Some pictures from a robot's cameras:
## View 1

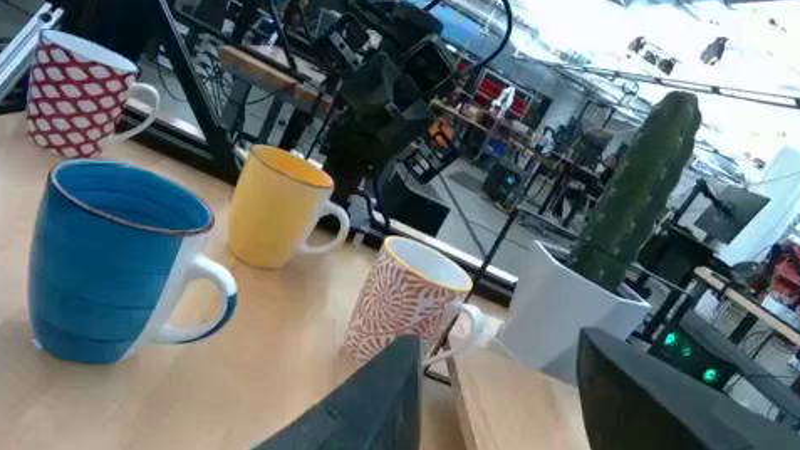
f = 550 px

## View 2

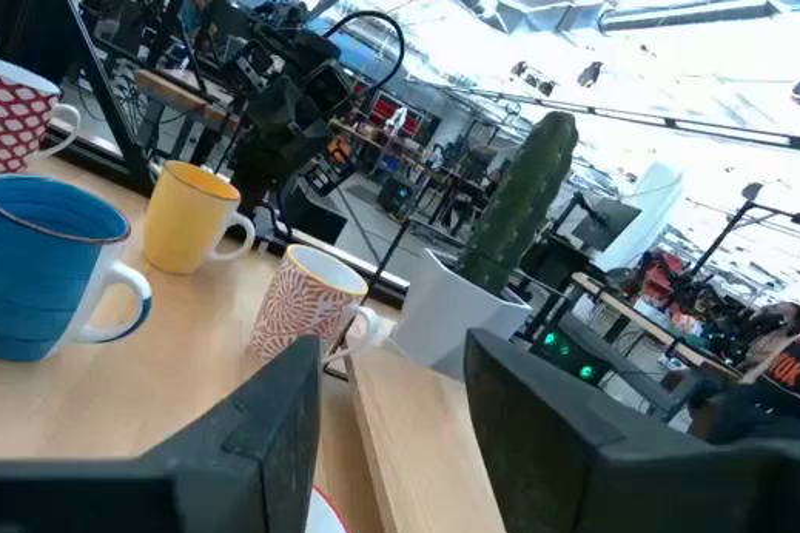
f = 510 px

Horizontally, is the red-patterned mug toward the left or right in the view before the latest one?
left
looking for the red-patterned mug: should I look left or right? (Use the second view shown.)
left
